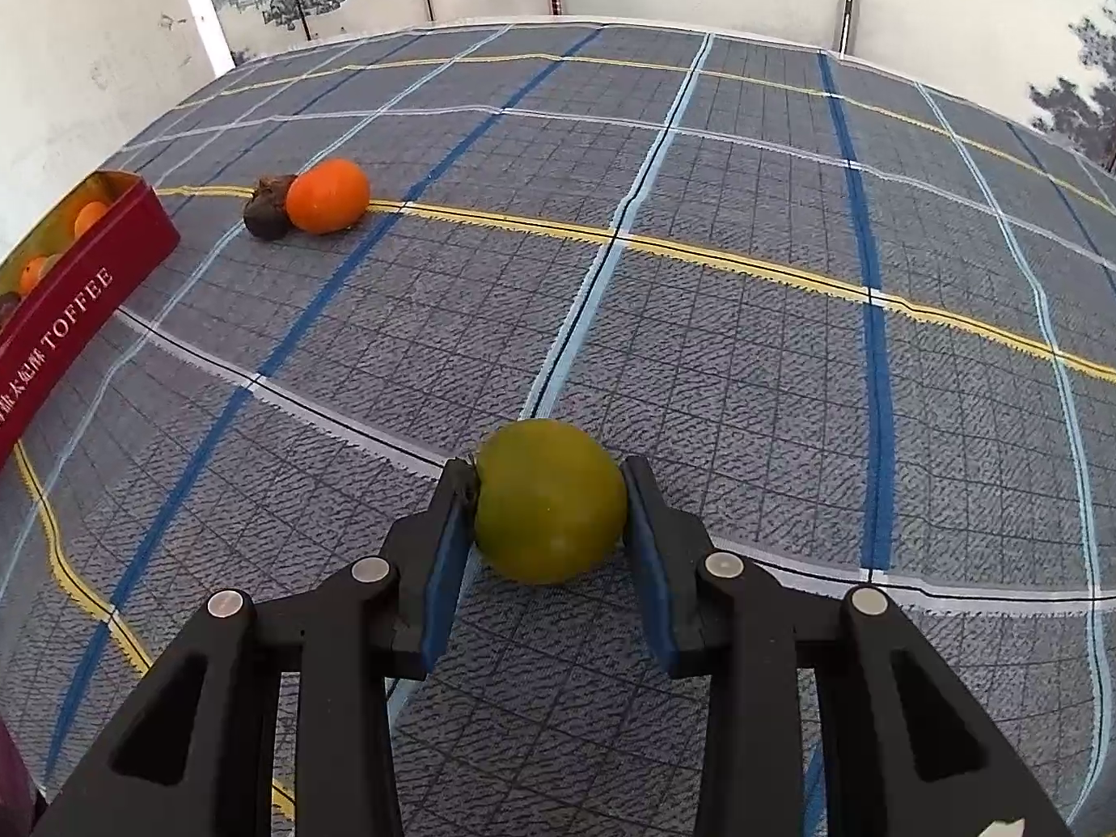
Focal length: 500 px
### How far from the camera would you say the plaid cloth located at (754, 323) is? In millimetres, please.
159 mm.

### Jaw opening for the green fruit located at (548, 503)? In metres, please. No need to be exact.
0.03 m.

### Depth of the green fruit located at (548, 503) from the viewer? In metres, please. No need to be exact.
0.10 m.

